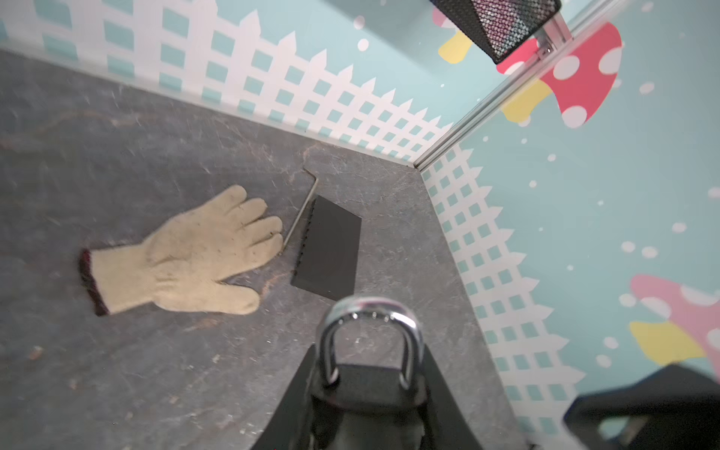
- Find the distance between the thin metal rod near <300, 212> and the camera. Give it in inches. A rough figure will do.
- 18 in.
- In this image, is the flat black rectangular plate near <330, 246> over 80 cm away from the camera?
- No.
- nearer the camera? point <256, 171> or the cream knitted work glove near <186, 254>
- The cream knitted work glove near <186, 254>.
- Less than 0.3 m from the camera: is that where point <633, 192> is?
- No.
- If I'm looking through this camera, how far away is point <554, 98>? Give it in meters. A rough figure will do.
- 0.58 m.
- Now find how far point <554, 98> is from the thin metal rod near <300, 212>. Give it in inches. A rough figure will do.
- 24 in.
